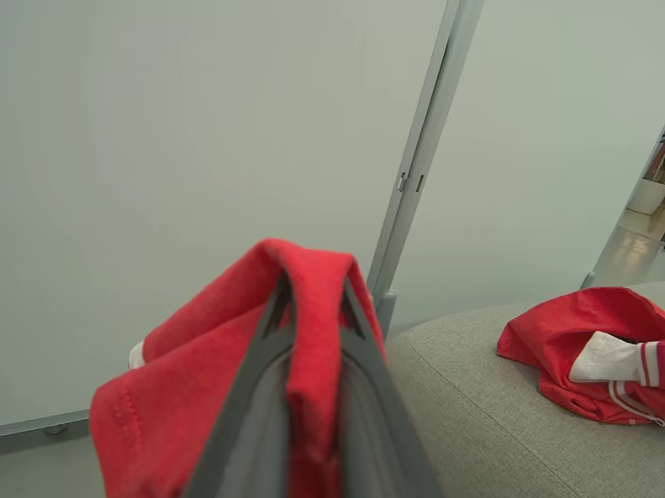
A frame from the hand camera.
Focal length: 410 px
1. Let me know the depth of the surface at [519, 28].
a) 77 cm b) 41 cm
a
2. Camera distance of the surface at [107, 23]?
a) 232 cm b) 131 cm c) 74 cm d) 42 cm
d
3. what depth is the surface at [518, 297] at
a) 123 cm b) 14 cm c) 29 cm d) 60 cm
a
